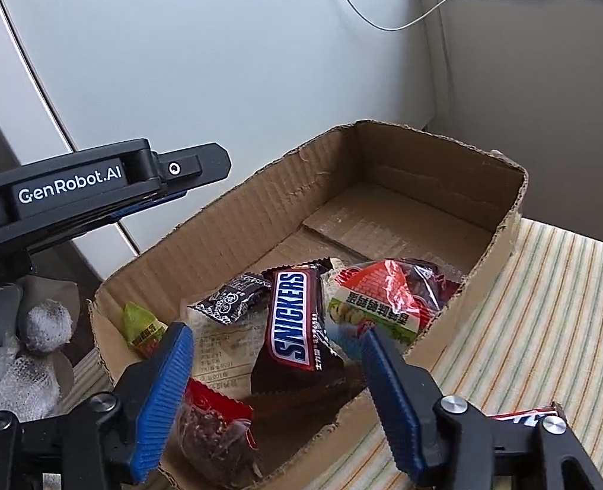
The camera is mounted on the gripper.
The z-distance from the camera to the surface at (67,14) is 18.3 centimetres.
From where the picture was taken, the surface at (505,121) is about 58.4 centimetres away.
Relative to the camera, the surface at (265,187) sits at a depth of 27.8 centimetres.
Along the camera's viewing axis, the surface at (271,12) is 32.1 centimetres out.
The camera is separated from the surface at (329,103) by 43.0 centimetres.
The front-to-back separation from the surface at (35,73) back to the surface at (570,153) is 33.4 centimetres.
Going straight from the surface at (570,153) to the surface at (265,187) covers 58.5 centimetres.
Taking depth into account, the surface at (67,14) and the surface at (271,12) are 20.8 centimetres apart.
